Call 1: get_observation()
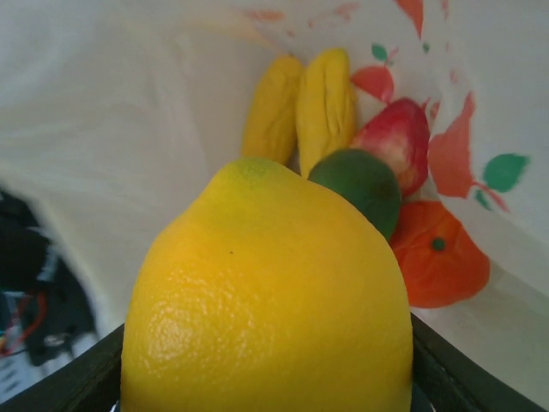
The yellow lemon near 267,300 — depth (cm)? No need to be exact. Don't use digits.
Seven centimetres.
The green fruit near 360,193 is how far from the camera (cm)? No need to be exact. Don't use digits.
Nineteen centimetres.
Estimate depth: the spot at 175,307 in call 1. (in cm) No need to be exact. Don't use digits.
Seven centimetres.
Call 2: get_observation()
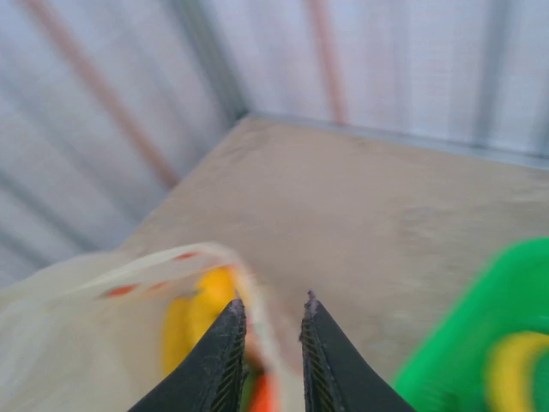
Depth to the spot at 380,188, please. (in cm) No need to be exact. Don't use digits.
Fifty-four centimetres.
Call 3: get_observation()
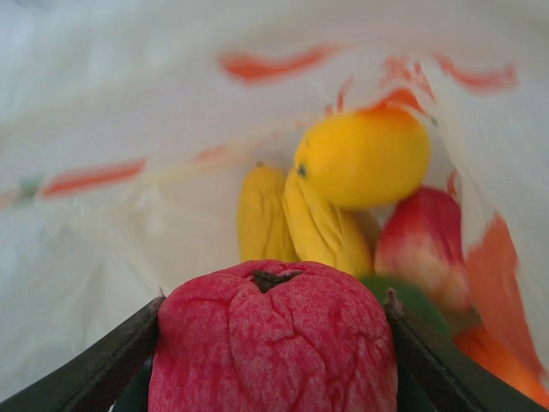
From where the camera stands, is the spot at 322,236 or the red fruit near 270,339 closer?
The red fruit near 270,339.
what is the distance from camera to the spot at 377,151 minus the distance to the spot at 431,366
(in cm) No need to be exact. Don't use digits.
Eleven centimetres.
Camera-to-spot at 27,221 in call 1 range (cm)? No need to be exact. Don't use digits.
Thirty-five centimetres.
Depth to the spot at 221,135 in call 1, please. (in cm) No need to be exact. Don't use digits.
Thirty-four centimetres.
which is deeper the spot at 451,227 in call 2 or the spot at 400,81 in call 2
The spot at 400,81 in call 2.
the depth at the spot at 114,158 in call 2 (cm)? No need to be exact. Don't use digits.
Sixty-nine centimetres.
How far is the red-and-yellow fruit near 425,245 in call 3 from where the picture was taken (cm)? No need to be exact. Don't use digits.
Eighteen centimetres.
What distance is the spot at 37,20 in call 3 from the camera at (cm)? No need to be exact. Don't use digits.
Forty centimetres.
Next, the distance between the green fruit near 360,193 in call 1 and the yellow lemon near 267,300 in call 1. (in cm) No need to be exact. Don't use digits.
Fourteen centimetres.
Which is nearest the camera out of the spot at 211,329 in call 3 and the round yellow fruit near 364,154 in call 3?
The spot at 211,329 in call 3.
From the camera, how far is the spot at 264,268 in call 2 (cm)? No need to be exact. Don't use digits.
Fifty-two centimetres.
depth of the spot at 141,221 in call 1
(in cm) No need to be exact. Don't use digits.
Thirty-four centimetres.
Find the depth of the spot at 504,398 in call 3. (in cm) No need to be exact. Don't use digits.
Six centimetres.
